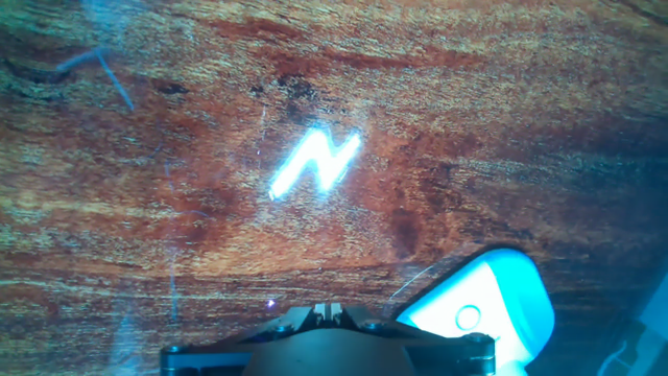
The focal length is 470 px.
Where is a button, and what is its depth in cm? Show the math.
Position in the image: (467, 318)
Opposite edges: (462, 329), (473, 306)
Span in the image = sqrt((473 - 462)**2 + (329 - 306)**2) = 25 px
Real span ~ 2.4 cm
Depth = focal length * real span / span in the image = 470 * 2.4 / 25 = 45.1 cm
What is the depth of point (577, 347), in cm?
56.4
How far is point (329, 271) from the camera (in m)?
0.40
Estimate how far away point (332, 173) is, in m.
0.37
